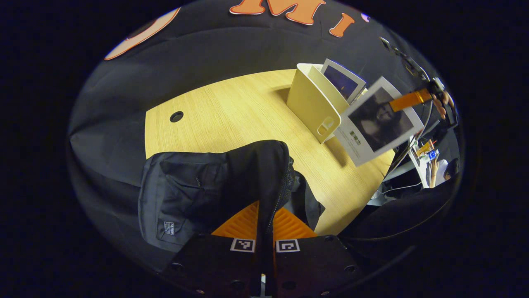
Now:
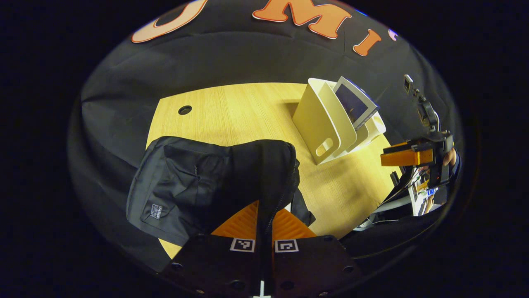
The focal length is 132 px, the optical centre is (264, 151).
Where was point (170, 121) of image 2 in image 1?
[165, 130]
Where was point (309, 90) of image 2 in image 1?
[299, 74]
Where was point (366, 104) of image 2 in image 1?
[355, 81]
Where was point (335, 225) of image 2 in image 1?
[353, 198]
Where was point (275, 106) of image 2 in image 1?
[266, 95]
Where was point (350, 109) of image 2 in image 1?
[341, 87]
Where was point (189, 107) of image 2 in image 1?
[180, 113]
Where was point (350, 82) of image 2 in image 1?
[336, 63]
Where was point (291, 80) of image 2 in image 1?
[274, 68]
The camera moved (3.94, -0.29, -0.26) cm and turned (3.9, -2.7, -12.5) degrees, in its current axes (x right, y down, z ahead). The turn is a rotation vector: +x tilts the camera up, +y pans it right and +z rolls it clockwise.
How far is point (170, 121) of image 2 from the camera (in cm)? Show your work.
Match in image 1: (165, 130)
Lens distortion: too large to triangulate
Depth ~ 39.3 cm
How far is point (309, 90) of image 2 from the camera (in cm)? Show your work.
Match in image 1: (299, 74)
Lens distortion: too large to triangulate
Depth ~ 33.3 cm
